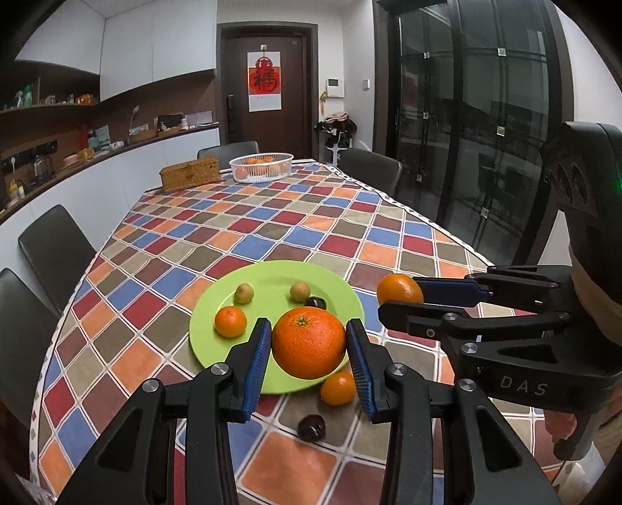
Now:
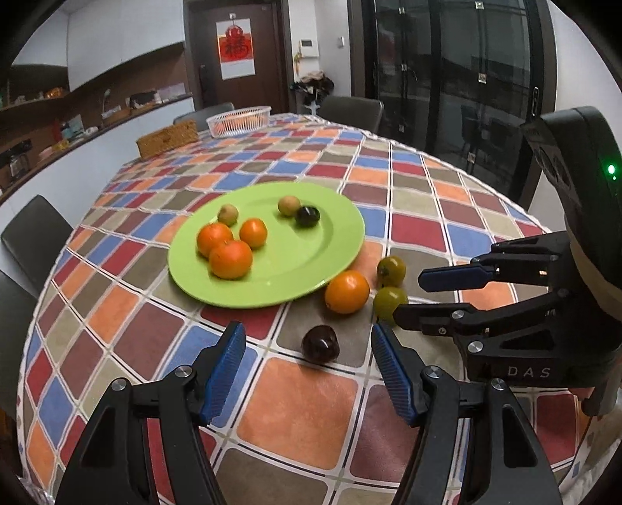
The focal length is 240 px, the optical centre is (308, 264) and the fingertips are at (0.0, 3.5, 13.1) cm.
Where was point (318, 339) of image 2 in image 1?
[308, 426]
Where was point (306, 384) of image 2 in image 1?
[297, 455]
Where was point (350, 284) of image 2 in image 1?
[341, 384]
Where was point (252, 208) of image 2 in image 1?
[266, 286]
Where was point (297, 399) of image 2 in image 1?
[289, 464]
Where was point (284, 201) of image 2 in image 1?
[296, 288]
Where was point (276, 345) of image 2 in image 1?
[278, 422]
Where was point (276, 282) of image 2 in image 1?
[282, 373]
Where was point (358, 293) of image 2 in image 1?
[348, 389]
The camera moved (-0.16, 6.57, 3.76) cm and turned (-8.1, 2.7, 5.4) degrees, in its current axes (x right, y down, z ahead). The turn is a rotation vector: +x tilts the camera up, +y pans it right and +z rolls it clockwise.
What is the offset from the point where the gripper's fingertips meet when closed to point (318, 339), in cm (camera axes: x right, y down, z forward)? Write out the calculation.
Same point in image 1: (308, 426)
Lens distortion: too large to triangulate
Estimated depth ≈ 15.4 cm
Right of the camera ≈ 0.6 cm
Down from the camera ≈ 5.0 cm
From the fingertips = (right, down, depth) − fingertips = (0.6, 5.0, 15.4) − (0.0, 3.5, 13.1) = (0.6, 1.5, 2.3) cm
If I closed now, would that point be between the fingertips? no
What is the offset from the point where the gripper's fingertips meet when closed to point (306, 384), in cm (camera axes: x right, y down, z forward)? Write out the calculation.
Same point in image 1: (297, 455)
Lens distortion: too large to triangulate
Estimated depth ≈ 15.1 cm
Right of the camera ≈ -0.2 cm
Down from the camera ≈ 8.4 cm
From the fingertips = (right, down, depth) − fingertips = (-0.2, 8.4, 15.1) − (0.0, 3.5, 13.1) = (-0.2, 4.9, 2.0) cm
If I closed now, would that point be between the fingertips? no
